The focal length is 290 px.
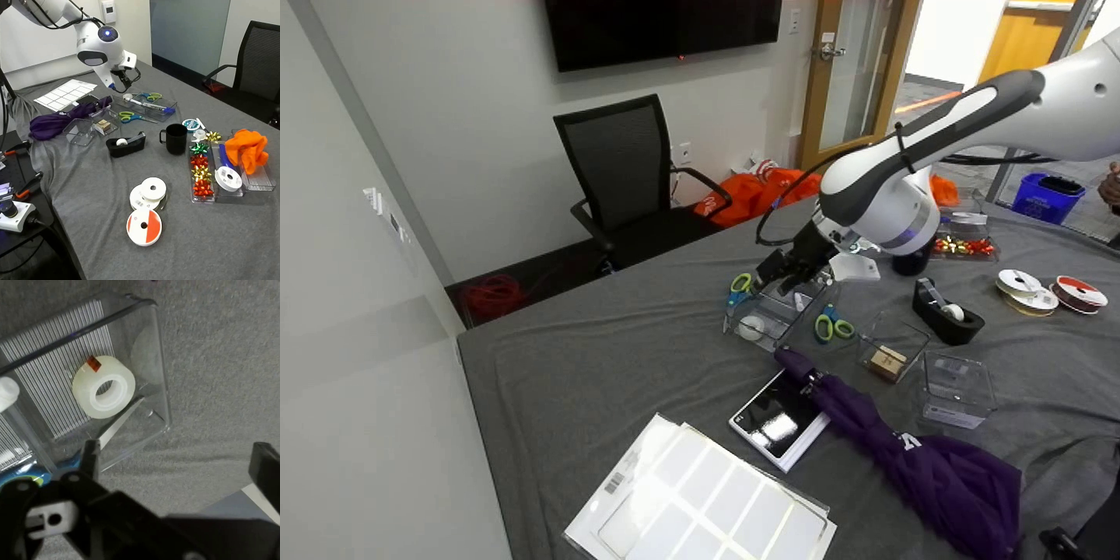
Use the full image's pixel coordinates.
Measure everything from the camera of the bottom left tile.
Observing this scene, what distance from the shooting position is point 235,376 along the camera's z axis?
15.31 inches

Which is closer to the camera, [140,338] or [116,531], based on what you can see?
[116,531]

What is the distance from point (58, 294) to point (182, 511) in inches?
19.86

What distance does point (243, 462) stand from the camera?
1.936 feet

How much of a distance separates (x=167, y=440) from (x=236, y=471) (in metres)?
0.272

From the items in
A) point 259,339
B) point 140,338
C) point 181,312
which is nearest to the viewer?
point 140,338

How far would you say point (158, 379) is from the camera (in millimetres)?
264

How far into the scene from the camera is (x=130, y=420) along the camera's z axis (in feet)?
1.039

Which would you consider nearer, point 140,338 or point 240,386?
point 140,338

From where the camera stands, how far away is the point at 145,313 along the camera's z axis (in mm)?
191

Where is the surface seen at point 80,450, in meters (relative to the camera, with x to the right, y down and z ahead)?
(-0.065, 0.033, 0.308)

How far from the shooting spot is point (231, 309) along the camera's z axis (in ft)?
1.007

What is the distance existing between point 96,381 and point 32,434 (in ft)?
0.258

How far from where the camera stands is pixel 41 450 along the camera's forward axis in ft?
0.906

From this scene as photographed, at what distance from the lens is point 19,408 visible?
0.777ft

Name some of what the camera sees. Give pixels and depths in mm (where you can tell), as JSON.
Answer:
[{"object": "see-through divided tray", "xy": [43, 393]}, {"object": "whitish tape roll", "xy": [103, 387], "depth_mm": 267}]

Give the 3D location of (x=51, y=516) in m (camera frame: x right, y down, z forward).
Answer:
(-0.035, 0.038, 0.111)

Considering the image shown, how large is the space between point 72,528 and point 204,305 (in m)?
0.247
